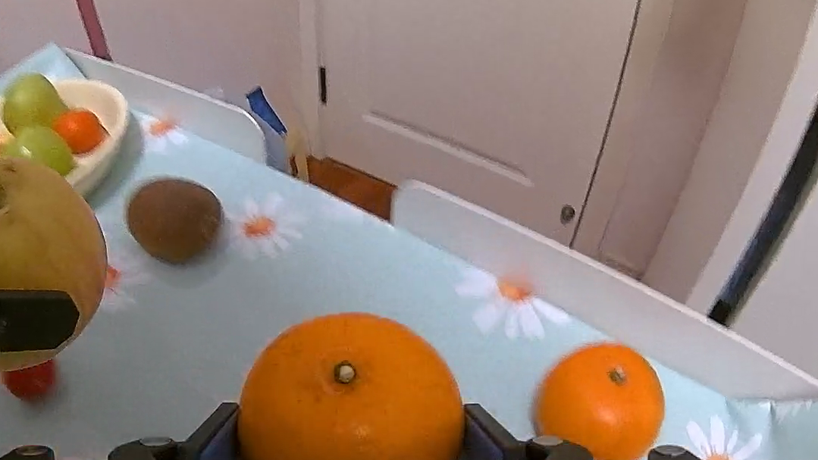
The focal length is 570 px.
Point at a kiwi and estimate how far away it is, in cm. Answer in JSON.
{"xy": [172, 216], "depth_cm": 30.4}
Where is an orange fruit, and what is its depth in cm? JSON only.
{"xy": [349, 408], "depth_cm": 11.1}
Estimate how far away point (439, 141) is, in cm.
139.1
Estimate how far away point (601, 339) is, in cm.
27.4
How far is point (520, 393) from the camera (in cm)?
25.7
